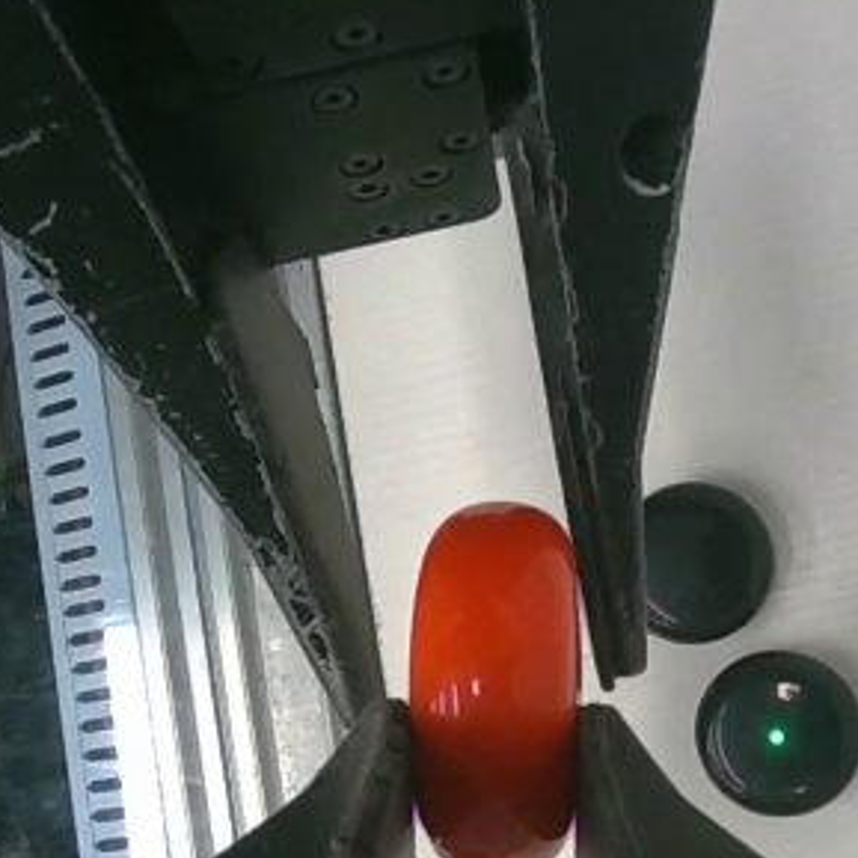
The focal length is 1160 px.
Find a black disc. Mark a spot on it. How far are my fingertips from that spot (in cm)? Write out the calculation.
Where the fingertips would meet: at (498, 724), depth ≈ 14.9 cm
Black disc: at (779, 719), depth ≈ 33.4 cm
Forward = object depth - fingertip depth = 33.4 - 14.9 = 18.5 cm
Right of the fingertips ≈ 7.9 cm
Down from the fingertips ≈ 2.1 cm
Distance = √(forward² + right² + down²) = √(18.5² + 7.9² + 2.1²) = 20.2 cm
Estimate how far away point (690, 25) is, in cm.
11.5
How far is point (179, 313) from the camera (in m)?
0.134
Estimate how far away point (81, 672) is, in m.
0.428
